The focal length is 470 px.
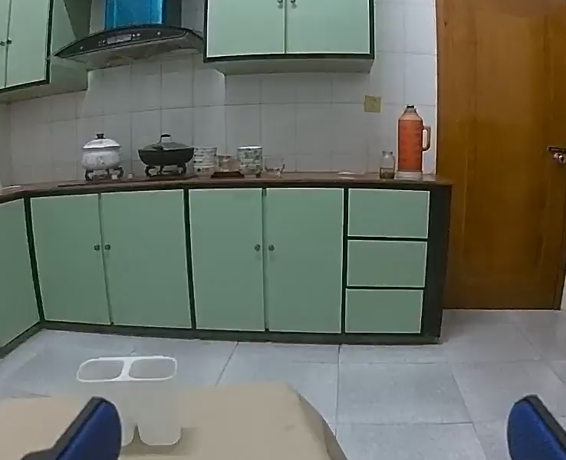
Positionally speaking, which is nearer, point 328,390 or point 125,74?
point 328,390

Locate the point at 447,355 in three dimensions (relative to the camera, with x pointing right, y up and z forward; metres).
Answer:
(0.767, -0.579, 2.056)

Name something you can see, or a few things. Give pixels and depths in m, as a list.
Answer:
- white two-compartment utensil holder (141, 399): 0.641 m

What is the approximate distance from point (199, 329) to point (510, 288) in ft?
5.98

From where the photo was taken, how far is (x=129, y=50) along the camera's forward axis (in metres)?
2.30

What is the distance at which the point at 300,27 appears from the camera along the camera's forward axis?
6.774 ft

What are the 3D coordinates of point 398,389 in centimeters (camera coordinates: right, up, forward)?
(46.1, -63.5, 177.8)

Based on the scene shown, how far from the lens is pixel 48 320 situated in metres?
2.42

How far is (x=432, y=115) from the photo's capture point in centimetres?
248.9

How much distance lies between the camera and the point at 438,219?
2.06m

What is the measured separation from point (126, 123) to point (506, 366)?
8.090 ft

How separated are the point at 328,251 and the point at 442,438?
1.00m

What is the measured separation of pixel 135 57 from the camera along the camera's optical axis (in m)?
2.54

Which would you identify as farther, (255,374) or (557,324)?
(557,324)

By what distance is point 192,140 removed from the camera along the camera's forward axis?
2.68 metres

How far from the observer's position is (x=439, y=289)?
2.11m

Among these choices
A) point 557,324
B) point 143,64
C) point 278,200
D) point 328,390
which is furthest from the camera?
point 143,64

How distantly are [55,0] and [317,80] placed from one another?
1.58 metres
